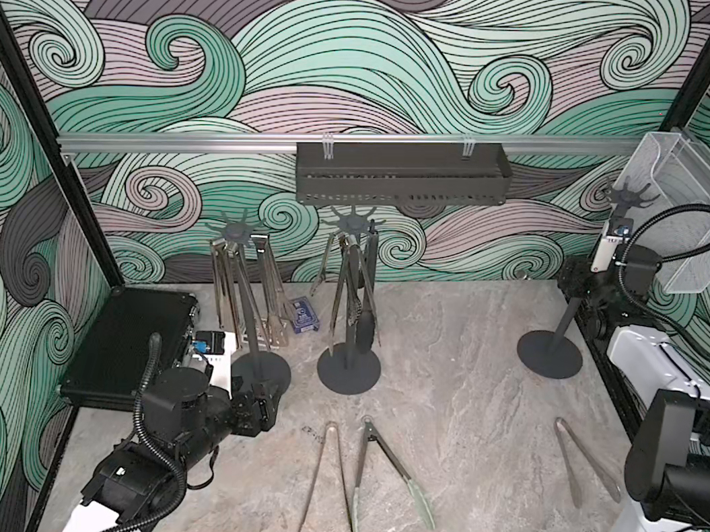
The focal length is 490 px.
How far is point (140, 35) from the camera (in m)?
0.83
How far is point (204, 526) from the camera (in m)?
0.86
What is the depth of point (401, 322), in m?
1.17
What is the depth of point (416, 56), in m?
0.86
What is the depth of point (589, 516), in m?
0.87
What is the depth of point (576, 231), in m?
1.17
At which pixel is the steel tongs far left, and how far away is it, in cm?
(225, 250), 73.2 cm
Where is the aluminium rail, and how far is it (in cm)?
(68, 144), 96.5 cm
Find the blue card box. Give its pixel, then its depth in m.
(303, 317), 1.147 m
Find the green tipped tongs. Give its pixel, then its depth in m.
(369, 431), 0.961 m
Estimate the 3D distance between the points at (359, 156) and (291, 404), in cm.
52.2
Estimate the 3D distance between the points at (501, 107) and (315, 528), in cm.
85.4
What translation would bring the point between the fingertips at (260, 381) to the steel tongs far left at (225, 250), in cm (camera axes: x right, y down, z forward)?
-5.2, -19.7, -0.9
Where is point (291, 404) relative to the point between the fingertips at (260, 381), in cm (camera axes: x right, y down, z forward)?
2.4, 7.9, 27.6
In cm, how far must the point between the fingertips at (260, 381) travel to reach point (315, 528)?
30.6
